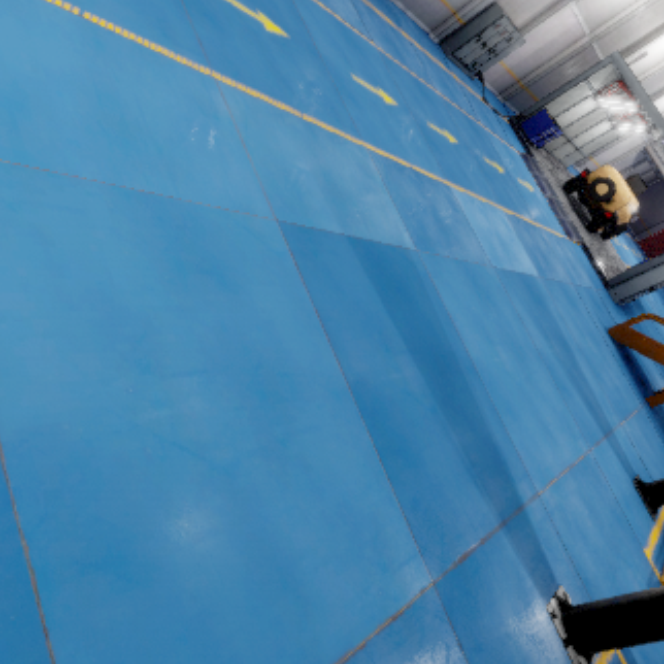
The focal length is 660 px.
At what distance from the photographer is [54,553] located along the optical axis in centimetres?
342

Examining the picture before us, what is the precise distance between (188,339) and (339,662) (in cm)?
260

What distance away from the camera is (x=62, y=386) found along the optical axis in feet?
12.9

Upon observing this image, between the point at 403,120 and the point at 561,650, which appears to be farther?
the point at 403,120

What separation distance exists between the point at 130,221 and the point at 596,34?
1105 inches

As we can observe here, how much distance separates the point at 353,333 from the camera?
757 centimetres

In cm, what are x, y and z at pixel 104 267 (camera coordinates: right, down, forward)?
(-170, -49, 468)

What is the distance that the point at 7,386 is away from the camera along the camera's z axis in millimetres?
3597

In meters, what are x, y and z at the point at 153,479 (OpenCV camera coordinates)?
(-1.18, 0.95, 4.22)

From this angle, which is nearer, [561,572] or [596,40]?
[561,572]

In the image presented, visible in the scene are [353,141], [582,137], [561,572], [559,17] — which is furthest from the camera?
[582,137]

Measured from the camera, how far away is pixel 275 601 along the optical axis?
4.66 meters

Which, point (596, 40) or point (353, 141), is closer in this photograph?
point (353, 141)

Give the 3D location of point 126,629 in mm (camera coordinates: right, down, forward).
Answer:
(-1148, 1635, 3598)

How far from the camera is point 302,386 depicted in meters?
6.18

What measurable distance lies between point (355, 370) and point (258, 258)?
1.62m

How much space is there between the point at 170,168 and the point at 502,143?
66.2 feet

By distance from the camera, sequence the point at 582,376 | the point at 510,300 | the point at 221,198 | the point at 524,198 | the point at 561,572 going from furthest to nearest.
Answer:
the point at 524,198 > the point at 582,376 > the point at 510,300 > the point at 561,572 > the point at 221,198

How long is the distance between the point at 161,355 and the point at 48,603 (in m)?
1.94

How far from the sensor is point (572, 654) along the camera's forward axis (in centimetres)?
830

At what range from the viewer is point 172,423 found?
180 inches

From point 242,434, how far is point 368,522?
5.31ft

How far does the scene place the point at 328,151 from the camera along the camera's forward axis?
9.65 meters
